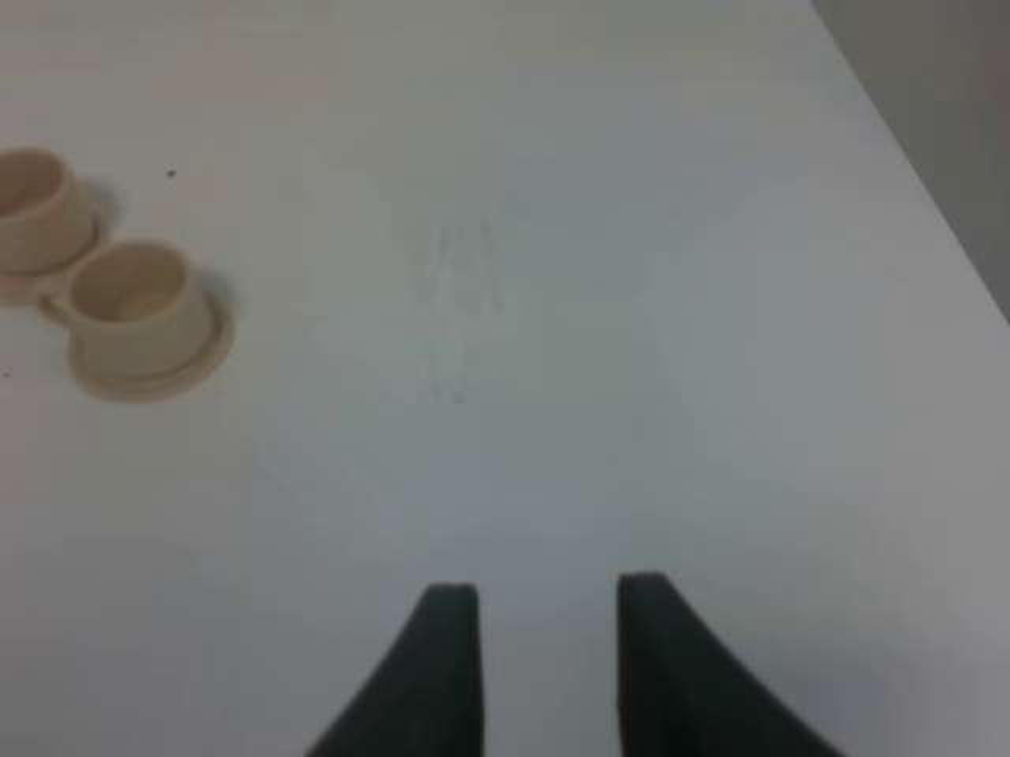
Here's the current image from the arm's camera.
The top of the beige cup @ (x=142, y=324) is 44 mm above the tabletop.
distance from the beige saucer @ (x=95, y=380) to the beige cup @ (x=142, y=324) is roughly 50 mm
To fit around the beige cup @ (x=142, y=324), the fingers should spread 69 mm.
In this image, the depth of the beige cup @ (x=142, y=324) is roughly 383 mm.
